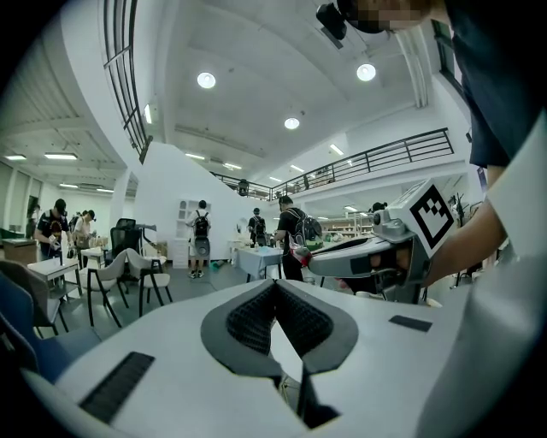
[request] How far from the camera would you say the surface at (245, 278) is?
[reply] About 288 centimeters.
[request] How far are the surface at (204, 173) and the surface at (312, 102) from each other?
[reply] About 501 centimeters.
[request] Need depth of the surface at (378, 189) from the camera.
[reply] About 352 centimeters.
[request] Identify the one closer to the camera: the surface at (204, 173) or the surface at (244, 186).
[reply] The surface at (204, 173).
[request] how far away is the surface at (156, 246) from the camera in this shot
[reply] About 244 centimeters.
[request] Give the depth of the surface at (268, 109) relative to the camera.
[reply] About 468 centimeters.
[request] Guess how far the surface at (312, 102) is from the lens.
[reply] About 412 centimeters.
